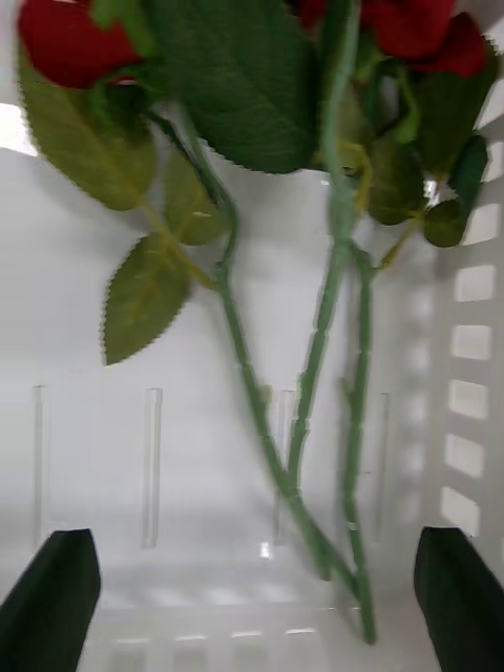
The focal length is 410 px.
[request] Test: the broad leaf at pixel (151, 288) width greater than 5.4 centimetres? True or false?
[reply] false
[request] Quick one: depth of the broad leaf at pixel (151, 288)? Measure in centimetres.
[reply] 17.3 centimetres
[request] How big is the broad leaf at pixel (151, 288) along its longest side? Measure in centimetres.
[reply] 5.0 centimetres
